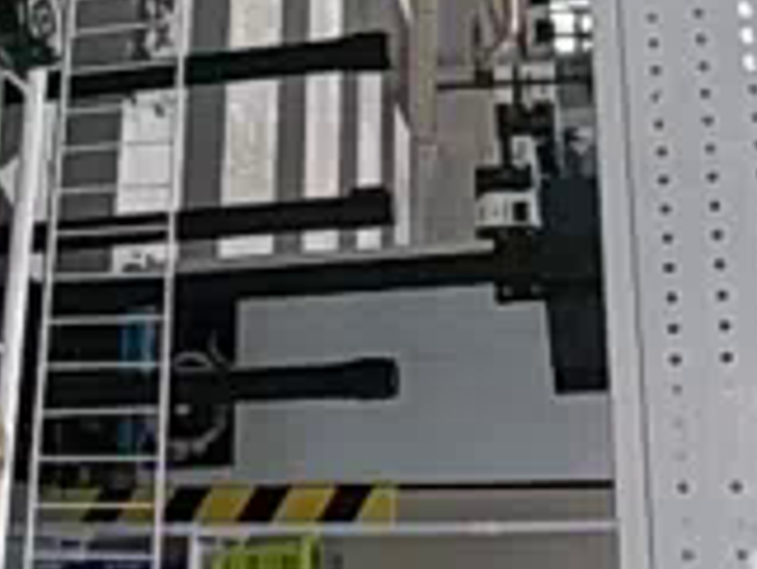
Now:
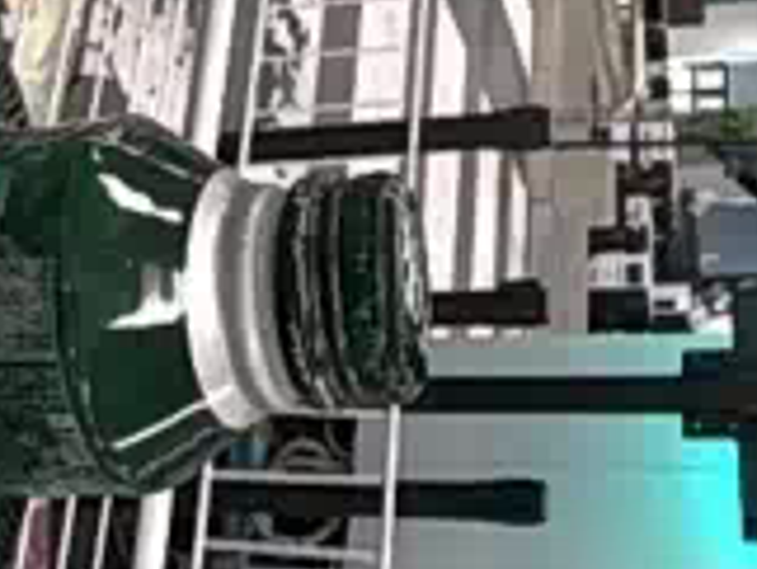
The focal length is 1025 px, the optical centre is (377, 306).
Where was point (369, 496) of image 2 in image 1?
[245, 381]
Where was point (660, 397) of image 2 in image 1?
[477, 270]
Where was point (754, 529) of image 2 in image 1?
[565, 380]
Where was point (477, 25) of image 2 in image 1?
out of view
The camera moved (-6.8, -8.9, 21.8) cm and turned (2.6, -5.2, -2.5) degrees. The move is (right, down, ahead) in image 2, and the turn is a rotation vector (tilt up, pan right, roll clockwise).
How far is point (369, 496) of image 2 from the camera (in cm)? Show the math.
Same point in image 1: (245, 381)
Lens distortion: small
Corrected for the turn = (245, 381) rotated by (-2.6, 5.2, 2.5) degrees = (334, 423)
Parallax in y = 423 - 496 = -73 px
Pixels from centre = 423 - 306 = 117 px
Depth = (focal length * move down - pixels from centre * move ahead) / parallax = (1025 * (-8.9) - 117 * 21.8) / (-73) = (-9122.5 - 2550.6) / (-73) = -11673.1 / (-73) = 159.9 cm
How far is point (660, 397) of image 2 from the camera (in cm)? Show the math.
Same point in image 1: (477, 270)
Lens distortion: small
Corrected for the turn = (477, 270) rotated by (-2.6, 5.2, 2.5) degrees = (572, 323)
Parallax in x = 572 - 660 = -88 px
Pixels from centre = 572 - 377 = 195 px
Depth = (focal length * move right - pixels from centre * move ahead) / parallax = (1025 * (-6.8) - 195 * 21.8) / (-88) = (-6970 - 4251) / (-88) = -11221 / (-88) = 127.5 cm
